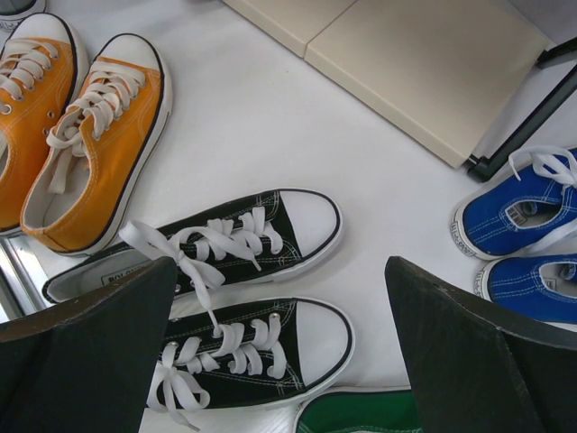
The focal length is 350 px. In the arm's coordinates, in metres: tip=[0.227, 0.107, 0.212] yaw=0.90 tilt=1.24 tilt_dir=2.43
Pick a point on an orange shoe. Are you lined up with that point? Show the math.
Orange shoe: pixel (106, 134)
Where the gripper would land if lowered straight down: (257, 311)
Gap right in the picture ≈ -0.143 m
Gap up in the picture ≈ 0.152 m
Picture right, in the arm's axes = (cos(yaw), sin(yaw)) = (cos(0.90), sin(0.90)) = (0.622, 0.783)
Picture up, in the arm's axes = (-sin(yaw), cos(yaw)) = (-0.783, 0.622)
Move = gap right · picture right + gap up · picture up = -0.143 · (0.622, 0.783) + 0.152 · (-0.783, 0.622) = (-0.208, -0.017) m
Goal = tip + move = (0.227, 0.107) + (-0.208, -0.017) = (0.019, 0.090) m
Distance to move = √((-0.208)² + (-0.017)²) = 0.209 m
Lined up (within 0.02 m)? 0.209 ≥ 0.02, so no
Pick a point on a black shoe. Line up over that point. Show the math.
Black shoe: pixel (275, 352)
Where the gripper would land if lowered straight down: (257, 311)
Gap right in the picture ≈ 0.014 m
Gap up in the picture ≈ -0.032 m
Picture right, in the arm's axes = (cos(yaw), sin(yaw)) = (cos(0.90), sin(0.90)) = (0.622, 0.783)
Picture up, in the arm's axes = (-sin(yaw), cos(yaw)) = (-0.783, 0.622)
Move = gap right · picture right + gap up · picture up = 0.014 · (0.622, 0.783) + (-0.032) · (-0.783, 0.622) = (0.034, -0.009) m
Goal = tip + move = (0.227, 0.107) + (0.034, -0.009) = (0.261, 0.098) m
Distance to move = √(0.034² + (-0.009)²) = 0.035 m
Already lined up (within 0.02 m)? 0.035 ≥ 0.02, so no
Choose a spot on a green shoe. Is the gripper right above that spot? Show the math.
Green shoe: pixel (343, 409)
Where the gripper would land if lowered straight down: (257, 311)
Gap right in the picture ≈ 0.070 m
Gap up in the picture ≈ -0.076 m
Picture right, in the arm's axes = (cos(yaw), sin(yaw)) = (cos(0.90), sin(0.90)) = (0.622, 0.783)
Picture up, in the arm's axes = (-sin(yaw), cos(yaw)) = (-0.783, 0.622)
Move = gap right · picture right + gap up · picture up = 0.070 · (0.622, 0.783) + (-0.076) · (-0.783, 0.622) = (0.103, 0.008) m
Goal = tip + move = (0.227, 0.107) + (0.103, 0.008) = (0.330, 0.115) m
Distance to move = √(0.103² + 0.008²) = 0.103 m
Lined up (within 0.02 m)? 0.103 ≥ 0.02, so no
